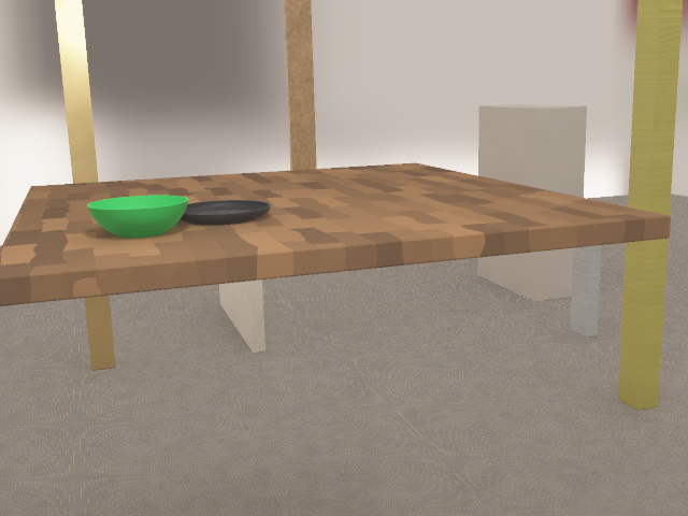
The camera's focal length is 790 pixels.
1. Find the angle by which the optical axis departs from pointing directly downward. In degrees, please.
78
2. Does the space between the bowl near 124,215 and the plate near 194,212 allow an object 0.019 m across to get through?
nope
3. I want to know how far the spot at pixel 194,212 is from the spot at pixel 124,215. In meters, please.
0.197
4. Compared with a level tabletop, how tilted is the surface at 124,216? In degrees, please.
66
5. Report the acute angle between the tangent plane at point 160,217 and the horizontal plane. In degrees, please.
61
